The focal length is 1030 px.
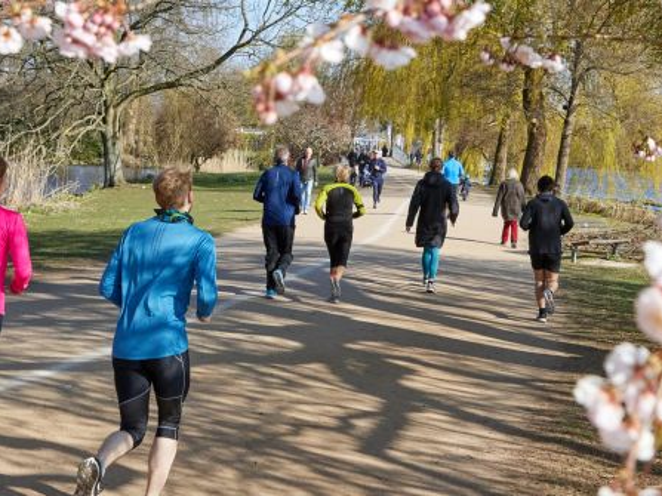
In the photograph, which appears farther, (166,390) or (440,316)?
(440,316)

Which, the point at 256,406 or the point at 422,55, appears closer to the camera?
the point at 256,406

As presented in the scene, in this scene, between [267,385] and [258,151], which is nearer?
[267,385]

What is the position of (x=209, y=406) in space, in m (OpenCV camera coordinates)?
(-0.84, 1.09, 7.08)

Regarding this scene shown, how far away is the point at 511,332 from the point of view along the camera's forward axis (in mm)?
11099

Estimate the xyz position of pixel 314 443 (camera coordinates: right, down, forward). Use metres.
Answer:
(-0.10, 1.21, 6.35)

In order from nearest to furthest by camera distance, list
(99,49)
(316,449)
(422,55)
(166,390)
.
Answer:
(99,49) < (166,390) < (316,449) < (422,55)

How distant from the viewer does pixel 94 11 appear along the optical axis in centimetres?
314

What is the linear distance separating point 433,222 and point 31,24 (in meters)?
10.2

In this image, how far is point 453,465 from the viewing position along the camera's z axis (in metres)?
6.13

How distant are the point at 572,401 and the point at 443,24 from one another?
6.10m

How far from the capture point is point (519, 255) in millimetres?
19785

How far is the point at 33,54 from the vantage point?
35283 mm

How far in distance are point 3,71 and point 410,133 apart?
1531 cm

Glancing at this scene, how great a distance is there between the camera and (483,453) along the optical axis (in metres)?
6.42

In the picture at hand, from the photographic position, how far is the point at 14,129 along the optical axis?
36.4 metres

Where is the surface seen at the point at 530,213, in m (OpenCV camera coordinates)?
(2.30, -0.39, 11.91)

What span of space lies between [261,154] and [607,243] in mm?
44004

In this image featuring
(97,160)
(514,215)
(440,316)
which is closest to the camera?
(440,316)

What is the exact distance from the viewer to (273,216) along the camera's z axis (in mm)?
12369

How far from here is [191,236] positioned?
4.96 meters

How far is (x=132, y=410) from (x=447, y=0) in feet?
10.3

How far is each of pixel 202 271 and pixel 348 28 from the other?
283cm
